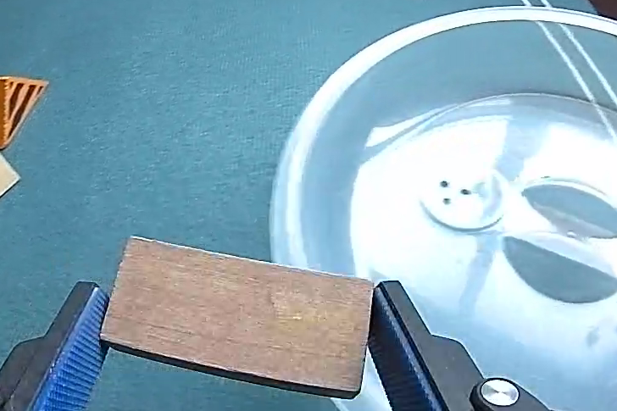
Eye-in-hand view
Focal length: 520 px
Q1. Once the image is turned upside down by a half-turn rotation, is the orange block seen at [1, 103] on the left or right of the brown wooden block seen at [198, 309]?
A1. Right

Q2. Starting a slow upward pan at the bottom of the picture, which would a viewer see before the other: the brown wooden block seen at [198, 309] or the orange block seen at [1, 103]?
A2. The brown wooden block

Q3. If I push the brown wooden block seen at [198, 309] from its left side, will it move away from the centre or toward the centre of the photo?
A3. Toward the centre

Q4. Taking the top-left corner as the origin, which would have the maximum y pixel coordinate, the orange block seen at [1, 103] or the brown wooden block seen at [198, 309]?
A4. The brown wooden block

